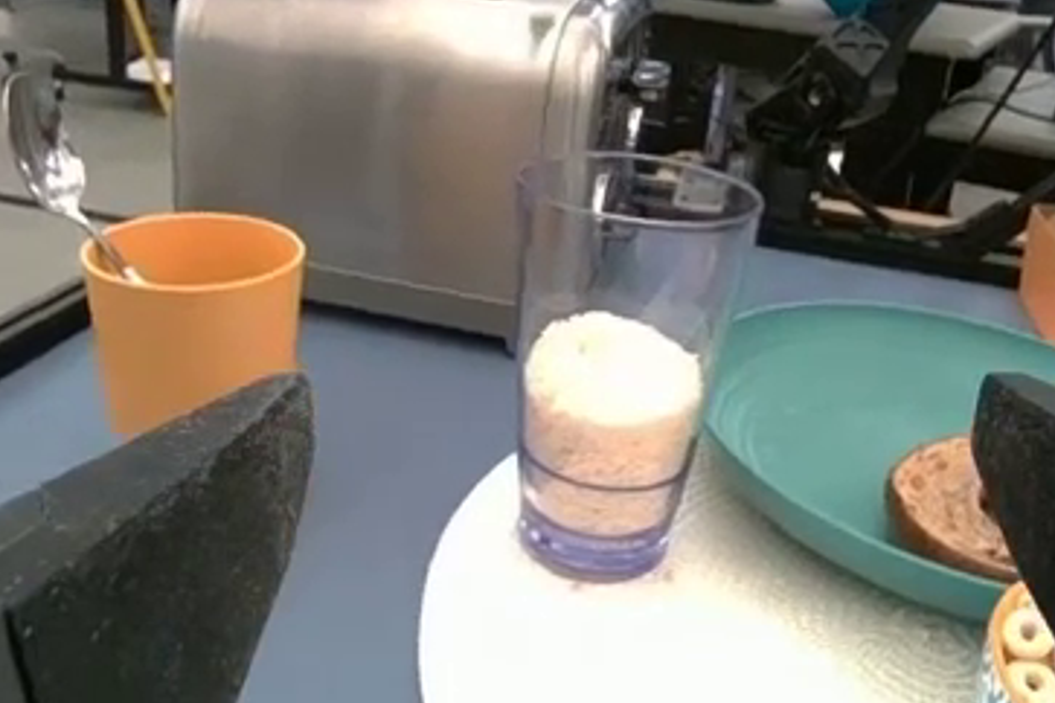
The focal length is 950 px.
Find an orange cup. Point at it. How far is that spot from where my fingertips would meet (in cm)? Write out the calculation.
Where the fingertips would meet: pixel (648, 433), depth ≈ 11.0 cm
Orange cup: pixel (193, 329), depth ≈ 33.9 cm
Forward = object depth − fingertip depth = 33.9 − 11.0 = 22.9 cm
Right of the fingertips ≈ -14.3 cm
Down from the fingertips ≈ 0.3 cm
Total distance = √(forward² + right² + down²) = √(22.9² + (-14.3)² + 0.3²) = 27.0 cm
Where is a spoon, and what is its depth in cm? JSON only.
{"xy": [50, 167], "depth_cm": 34.3}
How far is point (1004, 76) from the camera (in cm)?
113.5
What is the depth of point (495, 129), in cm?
49.6
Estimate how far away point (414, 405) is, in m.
0.48
